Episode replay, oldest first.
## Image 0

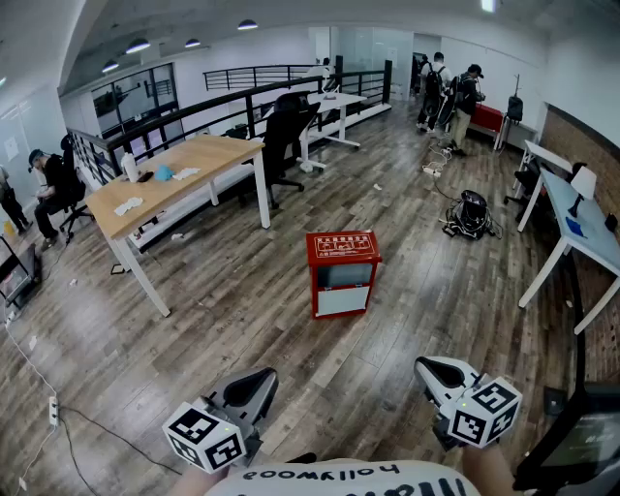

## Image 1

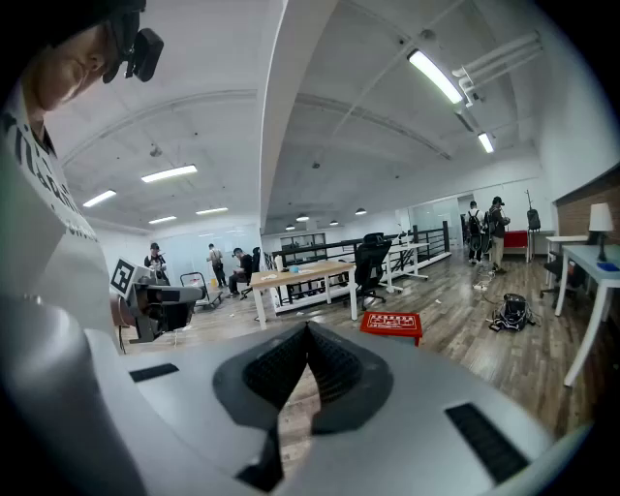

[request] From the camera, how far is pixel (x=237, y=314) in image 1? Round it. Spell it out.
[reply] two hundred thirty-three centimetres
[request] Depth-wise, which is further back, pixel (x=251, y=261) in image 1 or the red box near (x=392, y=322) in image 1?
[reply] pixel (x=251, y=261) in image 1
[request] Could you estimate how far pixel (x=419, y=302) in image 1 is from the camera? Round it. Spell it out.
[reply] one hundred seventy-eight centimetres
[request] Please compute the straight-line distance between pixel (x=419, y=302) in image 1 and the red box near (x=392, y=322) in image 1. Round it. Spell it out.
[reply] one hundred fifty-four centimetres
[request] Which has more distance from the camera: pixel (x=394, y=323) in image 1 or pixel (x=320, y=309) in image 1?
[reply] pixel (x=320, y=309) in image 1
